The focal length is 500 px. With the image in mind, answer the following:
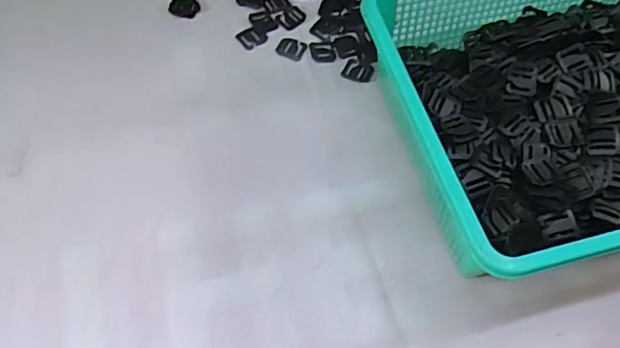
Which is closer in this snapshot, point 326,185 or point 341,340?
point 341,340

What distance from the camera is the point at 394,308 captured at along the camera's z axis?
0.464m

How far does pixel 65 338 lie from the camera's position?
438 mm

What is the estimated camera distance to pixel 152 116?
0.569m

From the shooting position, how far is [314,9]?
2.145 ft

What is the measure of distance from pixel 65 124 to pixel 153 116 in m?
0.097

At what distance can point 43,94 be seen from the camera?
1.889 feet

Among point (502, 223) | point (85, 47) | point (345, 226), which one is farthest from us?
point (85, 47)

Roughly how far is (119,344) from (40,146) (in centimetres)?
24.2

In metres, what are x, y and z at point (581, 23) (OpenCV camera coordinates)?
(0.308, -0.171, 0.561)

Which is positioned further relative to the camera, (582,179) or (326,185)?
(326,185)

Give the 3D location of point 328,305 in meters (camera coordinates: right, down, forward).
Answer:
(0.017, 0.122, 0.459)

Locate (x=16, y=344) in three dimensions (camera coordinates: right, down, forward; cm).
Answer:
(-25.6, 14.9, 43.2)

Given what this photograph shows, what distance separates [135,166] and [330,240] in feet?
0.732

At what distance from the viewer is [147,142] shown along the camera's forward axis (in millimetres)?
549

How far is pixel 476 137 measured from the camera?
1.578 ft

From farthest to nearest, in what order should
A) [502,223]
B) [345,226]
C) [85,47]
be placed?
[85,47] → [345,226] → [502,223]

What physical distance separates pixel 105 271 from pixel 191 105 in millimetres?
208

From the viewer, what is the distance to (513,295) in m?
0.470

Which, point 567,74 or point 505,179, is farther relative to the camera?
point 567,74

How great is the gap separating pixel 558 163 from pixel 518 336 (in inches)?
6.52

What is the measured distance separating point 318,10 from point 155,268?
0.388m

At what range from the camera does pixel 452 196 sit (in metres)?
0.384
